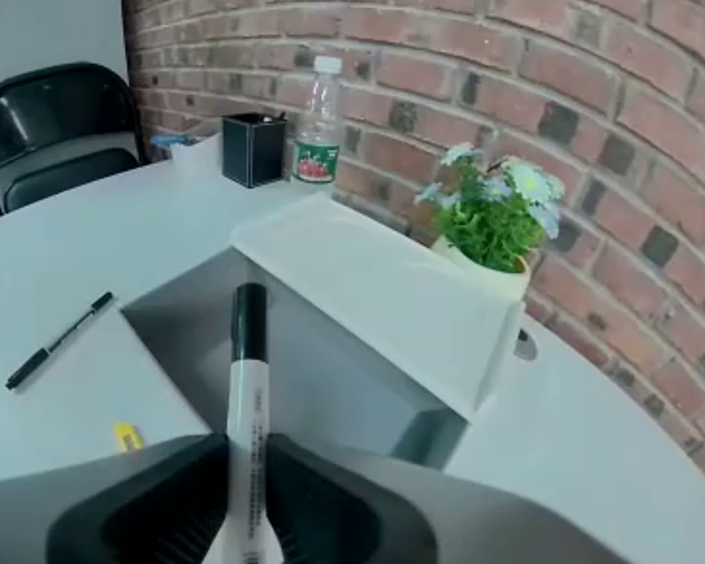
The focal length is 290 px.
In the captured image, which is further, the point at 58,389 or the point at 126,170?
the point at 126,170

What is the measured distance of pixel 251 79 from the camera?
0.49m

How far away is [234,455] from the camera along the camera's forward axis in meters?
0.09

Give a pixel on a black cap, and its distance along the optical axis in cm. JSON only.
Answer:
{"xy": [249, 324], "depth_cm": 11.9}

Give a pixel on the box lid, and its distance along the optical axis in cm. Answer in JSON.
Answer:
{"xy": [376, 293], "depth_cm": 24.1}

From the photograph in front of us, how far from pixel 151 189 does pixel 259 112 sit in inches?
10.44

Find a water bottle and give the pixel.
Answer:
(318, 122)

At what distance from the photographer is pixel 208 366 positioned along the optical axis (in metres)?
0.22

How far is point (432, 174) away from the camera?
0.43 m

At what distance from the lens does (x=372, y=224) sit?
321 mm

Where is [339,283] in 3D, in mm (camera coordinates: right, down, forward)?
(-10, 1, 238)

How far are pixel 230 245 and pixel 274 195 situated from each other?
27.5 cm

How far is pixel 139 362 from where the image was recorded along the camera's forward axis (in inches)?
7.87

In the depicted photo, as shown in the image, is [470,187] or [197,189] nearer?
[470,187]

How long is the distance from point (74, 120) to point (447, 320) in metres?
0.87

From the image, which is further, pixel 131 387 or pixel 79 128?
pixel 79 128

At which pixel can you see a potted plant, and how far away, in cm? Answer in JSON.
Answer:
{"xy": [492, 214], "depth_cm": 29.5}

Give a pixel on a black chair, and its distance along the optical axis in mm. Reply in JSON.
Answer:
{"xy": [47, 126], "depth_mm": 388}

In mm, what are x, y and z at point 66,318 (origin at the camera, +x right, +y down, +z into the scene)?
(-284, 37, 199)

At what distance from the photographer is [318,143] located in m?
0.37

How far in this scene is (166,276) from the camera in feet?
0.94

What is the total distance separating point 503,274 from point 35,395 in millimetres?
464
